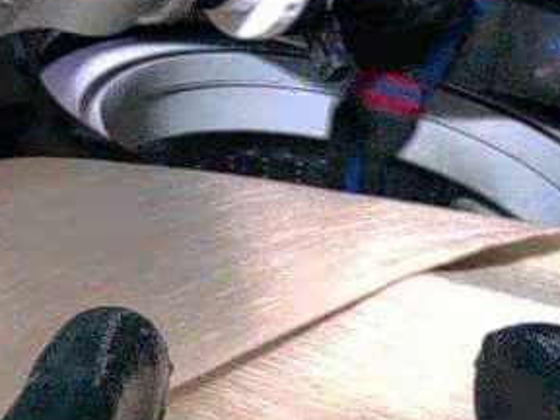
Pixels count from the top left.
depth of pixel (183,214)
0.266 m.
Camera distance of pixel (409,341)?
0.244 m.
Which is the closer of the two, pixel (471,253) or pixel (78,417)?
Pixel (78,417).
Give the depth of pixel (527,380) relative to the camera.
0.091 m.
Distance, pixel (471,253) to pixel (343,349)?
0.049 m.
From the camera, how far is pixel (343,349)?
0.242 m.
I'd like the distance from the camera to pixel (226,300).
0.245 m.
